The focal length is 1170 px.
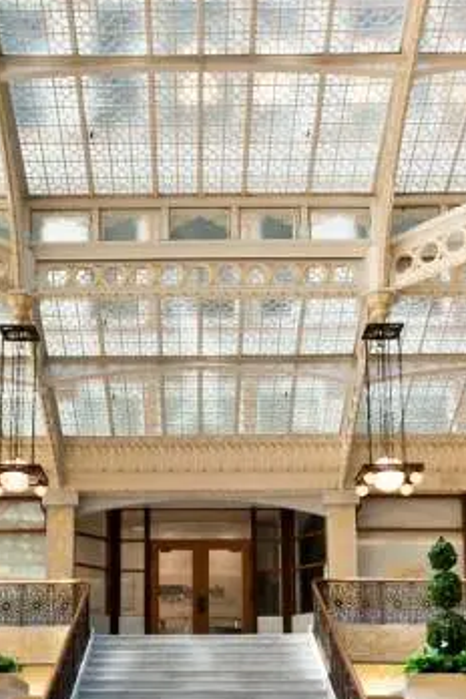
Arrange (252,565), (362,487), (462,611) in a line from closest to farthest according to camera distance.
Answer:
(362,487), (462,611), (252,565)

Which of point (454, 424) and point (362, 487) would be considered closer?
point (362, 487)

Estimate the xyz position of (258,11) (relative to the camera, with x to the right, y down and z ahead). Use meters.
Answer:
(0.27, -3.73, 13.35)

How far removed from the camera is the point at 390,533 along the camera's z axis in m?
19.5

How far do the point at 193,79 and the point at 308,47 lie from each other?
4.70ft

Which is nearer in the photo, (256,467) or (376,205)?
(376,205)

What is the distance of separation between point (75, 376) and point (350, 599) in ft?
16.9

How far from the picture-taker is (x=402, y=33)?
1301 cm

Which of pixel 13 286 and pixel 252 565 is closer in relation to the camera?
pixel 13 286

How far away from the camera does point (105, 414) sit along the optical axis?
734 inches

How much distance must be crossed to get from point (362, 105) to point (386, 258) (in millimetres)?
1909

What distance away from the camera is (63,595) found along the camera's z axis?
16.4 metres

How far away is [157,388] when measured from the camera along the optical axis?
60.2 ft

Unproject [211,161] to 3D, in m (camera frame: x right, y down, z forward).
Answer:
(-0.28, -2.45, 15.62)

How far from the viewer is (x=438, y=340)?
17.6 meters

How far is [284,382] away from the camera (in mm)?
18309

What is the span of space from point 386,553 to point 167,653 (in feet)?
17.8

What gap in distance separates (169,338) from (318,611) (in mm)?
4916

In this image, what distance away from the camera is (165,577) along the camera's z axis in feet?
67.9

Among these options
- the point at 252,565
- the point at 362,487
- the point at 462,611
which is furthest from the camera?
the point at 252,565

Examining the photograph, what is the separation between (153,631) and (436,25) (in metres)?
11.4

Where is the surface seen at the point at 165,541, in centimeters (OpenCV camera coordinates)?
(-120, 343, 2076)

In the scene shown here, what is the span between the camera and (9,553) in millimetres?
19091
